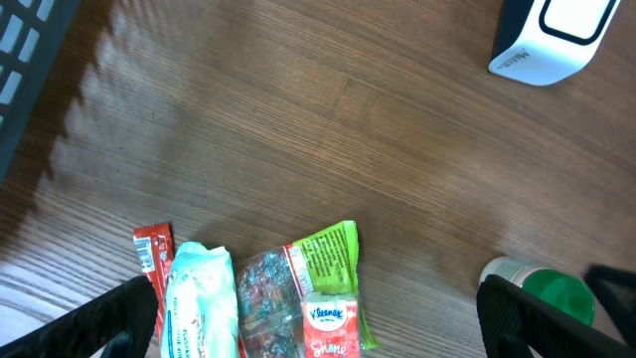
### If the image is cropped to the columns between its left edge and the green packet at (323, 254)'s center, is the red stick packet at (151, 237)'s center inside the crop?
yes

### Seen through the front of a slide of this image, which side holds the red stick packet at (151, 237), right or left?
left

